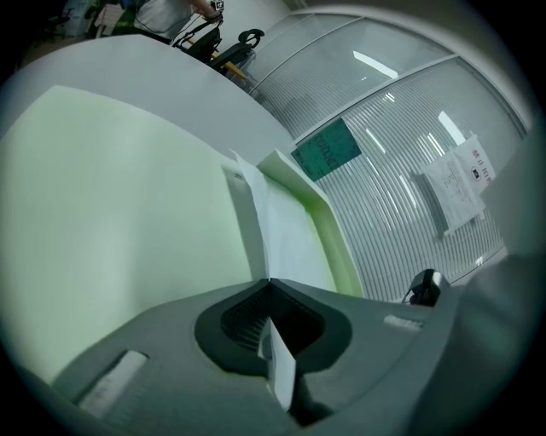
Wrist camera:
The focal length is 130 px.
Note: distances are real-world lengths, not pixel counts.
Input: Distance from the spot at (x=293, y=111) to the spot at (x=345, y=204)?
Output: around 82 centimeters
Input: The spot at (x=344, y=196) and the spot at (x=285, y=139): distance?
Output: around 42 centimeters
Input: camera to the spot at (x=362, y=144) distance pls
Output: around 55 centimeters
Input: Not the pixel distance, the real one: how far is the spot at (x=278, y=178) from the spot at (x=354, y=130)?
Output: around 71 centimeters
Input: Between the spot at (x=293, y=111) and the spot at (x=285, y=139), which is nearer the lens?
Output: the spot at (x=285, y=139)
